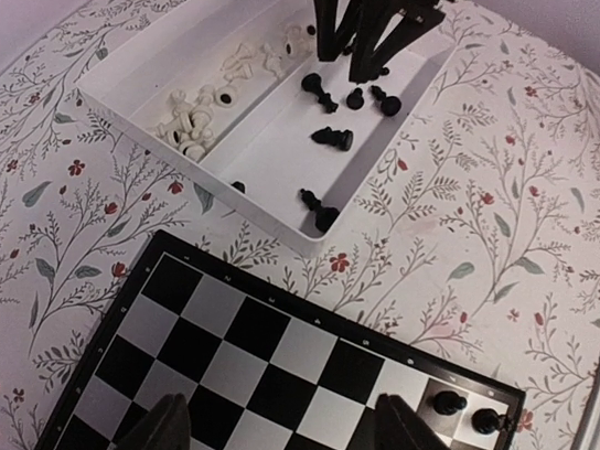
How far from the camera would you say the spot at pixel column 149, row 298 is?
22.7 cm
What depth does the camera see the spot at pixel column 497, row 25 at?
41.2 cm
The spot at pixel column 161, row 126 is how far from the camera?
29.4 cm
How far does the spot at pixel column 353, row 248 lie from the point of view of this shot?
26.7 cm
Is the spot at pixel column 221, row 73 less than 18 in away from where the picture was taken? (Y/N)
Y
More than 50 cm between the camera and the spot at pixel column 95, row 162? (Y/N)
N
